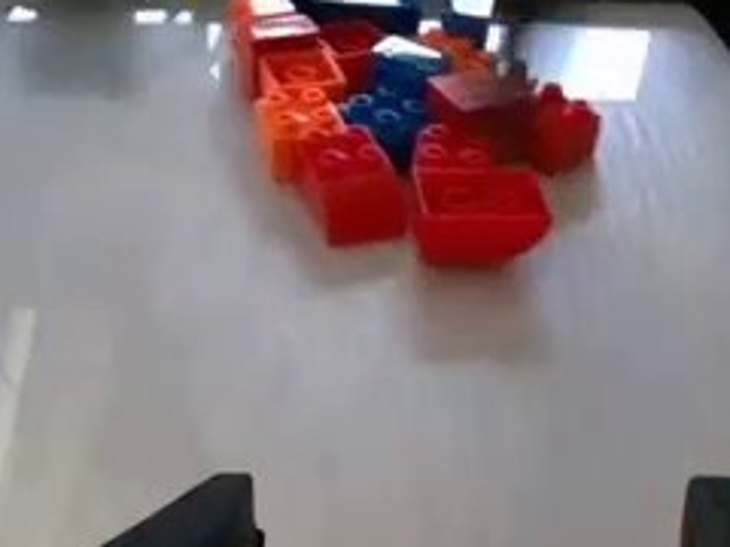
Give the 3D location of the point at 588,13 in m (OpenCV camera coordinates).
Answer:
(0.124, -0.143, 0.562)

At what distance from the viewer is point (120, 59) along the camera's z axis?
47.9 cm

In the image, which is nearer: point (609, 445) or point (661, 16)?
point (609, 445)

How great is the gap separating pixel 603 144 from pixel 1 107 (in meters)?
0.268

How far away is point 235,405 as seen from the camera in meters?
0.308

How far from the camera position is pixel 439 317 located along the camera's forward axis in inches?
13.75

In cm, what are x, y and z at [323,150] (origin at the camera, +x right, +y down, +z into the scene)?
(-1.6, -4.6, 38.3)

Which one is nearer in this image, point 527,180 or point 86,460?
point 86,460

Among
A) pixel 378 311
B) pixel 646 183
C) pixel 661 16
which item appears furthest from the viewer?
pixel 661 16

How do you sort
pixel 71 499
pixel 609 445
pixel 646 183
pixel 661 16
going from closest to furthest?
pixel 71 499
pixel 609 445
pixel 646 183
pixel 661 16

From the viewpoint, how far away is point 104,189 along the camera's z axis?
395 millimetres

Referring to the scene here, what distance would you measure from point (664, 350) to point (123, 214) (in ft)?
0.682

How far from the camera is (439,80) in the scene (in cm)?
41.8

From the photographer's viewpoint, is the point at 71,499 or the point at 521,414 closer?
the point at 71,499

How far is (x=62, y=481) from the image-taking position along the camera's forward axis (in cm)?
28.0

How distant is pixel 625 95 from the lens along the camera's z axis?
490 millimetres

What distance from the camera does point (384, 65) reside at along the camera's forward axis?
43.1 centimetres

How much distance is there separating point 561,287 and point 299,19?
0.586 ft

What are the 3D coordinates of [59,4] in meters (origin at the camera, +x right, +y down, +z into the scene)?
(-0.158, -0.138, 0.521)

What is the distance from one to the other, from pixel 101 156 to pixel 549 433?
22.1 cm

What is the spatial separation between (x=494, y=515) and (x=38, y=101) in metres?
0.284

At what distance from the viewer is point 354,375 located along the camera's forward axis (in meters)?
0.323

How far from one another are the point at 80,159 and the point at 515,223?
0.597 feet
